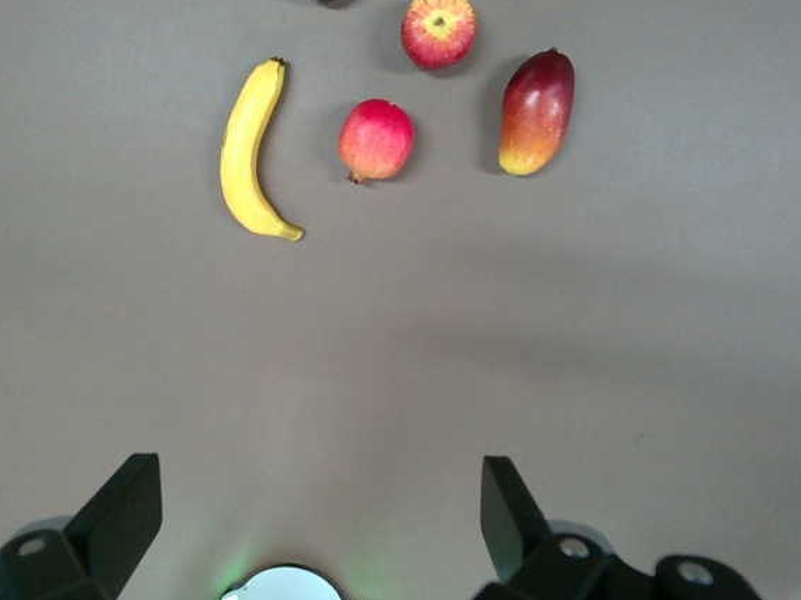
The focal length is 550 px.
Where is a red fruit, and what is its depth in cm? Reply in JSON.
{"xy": [376, 134], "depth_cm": 52.7}
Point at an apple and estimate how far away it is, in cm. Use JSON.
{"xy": [439, 24], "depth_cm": 50.7}
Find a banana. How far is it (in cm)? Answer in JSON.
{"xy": [248, 204], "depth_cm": 58.6}
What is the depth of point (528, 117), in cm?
52.8
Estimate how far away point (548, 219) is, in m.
0.600
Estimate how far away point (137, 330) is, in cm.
66.1
